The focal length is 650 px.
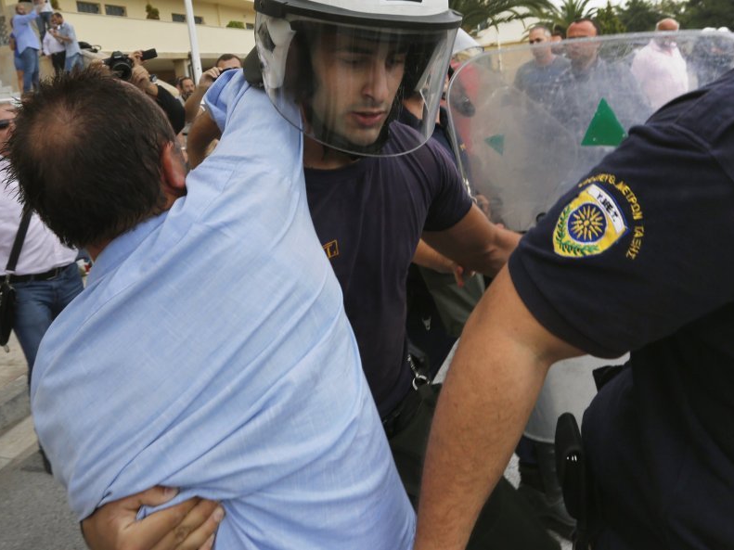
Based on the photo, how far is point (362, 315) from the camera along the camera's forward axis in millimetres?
1617

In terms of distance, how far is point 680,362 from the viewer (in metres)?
0.92

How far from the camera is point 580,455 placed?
116cm

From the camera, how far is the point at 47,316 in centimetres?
339

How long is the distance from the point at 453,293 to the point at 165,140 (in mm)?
1891

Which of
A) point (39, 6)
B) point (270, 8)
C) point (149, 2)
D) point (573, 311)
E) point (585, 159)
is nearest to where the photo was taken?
point (573, 311)

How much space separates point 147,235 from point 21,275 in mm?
2711

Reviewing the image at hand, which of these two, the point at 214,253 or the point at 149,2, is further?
the point at 149,2

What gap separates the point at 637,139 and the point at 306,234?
533mm

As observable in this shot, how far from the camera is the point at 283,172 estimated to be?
1.14m

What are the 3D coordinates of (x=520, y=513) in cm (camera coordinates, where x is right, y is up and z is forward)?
(32, -51, 139)

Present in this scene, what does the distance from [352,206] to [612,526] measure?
0.86m

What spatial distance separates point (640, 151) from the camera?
785mm

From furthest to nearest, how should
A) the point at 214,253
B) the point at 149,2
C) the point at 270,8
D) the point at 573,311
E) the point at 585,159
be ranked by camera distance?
the point at 149,2 → the point at 585,159 → the point at 270,8 → the point at 214,253 → the point at 573,311

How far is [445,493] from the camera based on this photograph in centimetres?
90

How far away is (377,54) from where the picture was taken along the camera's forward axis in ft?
4.46

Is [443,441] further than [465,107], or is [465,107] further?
[465,107]

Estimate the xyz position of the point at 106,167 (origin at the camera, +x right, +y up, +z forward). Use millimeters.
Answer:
(-418, 173, 1033)

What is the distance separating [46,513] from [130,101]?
8.61ft

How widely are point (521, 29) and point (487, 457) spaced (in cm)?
3851

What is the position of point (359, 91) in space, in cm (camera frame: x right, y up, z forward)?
(-2, 40, 141)

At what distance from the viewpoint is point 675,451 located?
0.94 metres

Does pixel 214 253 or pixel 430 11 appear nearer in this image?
pixel 214 253
